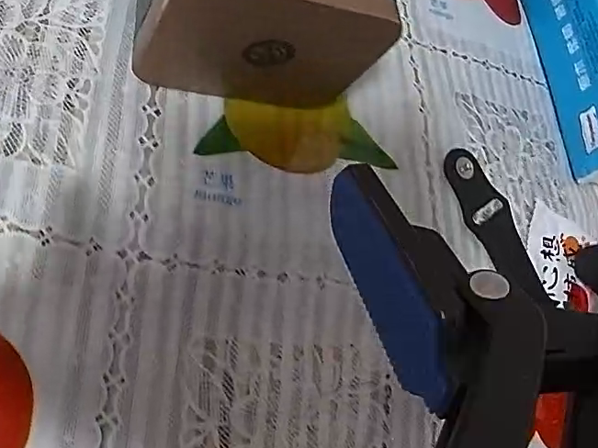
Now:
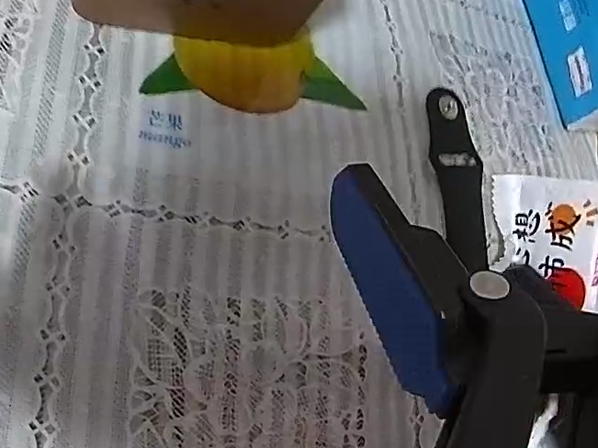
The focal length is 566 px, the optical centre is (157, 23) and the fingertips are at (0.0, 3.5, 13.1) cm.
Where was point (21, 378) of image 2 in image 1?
[83, 419]
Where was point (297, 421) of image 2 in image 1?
out of view
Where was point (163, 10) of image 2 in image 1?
[216, 75]
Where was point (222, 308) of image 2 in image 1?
[266, 352]
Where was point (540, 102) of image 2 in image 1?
[553, 157]
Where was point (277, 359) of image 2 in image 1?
[313, 398]
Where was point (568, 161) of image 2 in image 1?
[577, 212]
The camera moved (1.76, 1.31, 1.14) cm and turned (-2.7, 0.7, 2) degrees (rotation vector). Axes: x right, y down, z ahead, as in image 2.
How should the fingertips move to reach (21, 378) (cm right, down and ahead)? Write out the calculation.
Same point in image 1: (83, 419)
Lens distortion: too large to triangulate
Depth by eye ≈ 12.7 cm
Right of the camera ≈ -3.7 cm
Down from the camera ≈ 9.5 cm
Offset = (right, down, depth) - fingertips = (-3.7, 9.5, 12.7) - (0.0, 3.5, 13.1) = (-3.7, 6.0, -0.4) cm
Would closing now pinch that exact spot? no
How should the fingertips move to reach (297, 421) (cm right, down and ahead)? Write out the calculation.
Same point in image 1: out of view, so can't triangulate
Depth by eye ≈ 13.6 cm
Right of the camera ≈ 4.2 cm
Down from the camera ≈ 12.0 cm
Offset = (right, down, depth) - fingertips = (4.2, 12.0, 13.6) - (0.0, 3.5, 13.1) = (4.2, 8.5, 0.5) cm
Would closing now pinch that exact spot? no
